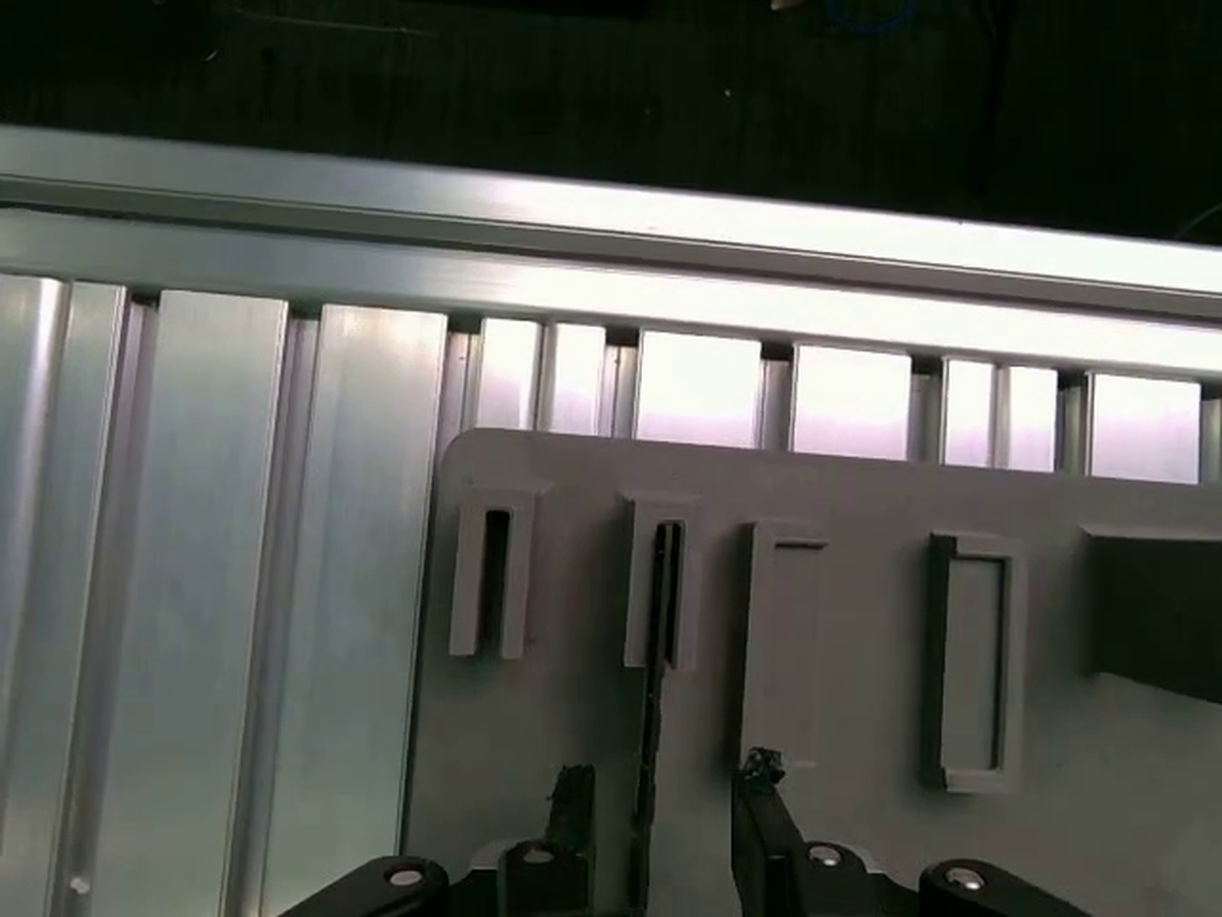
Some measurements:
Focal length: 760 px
1. How long is the grey holder block at column 978, row 572, as best you can tell?
About 0.058 metres.
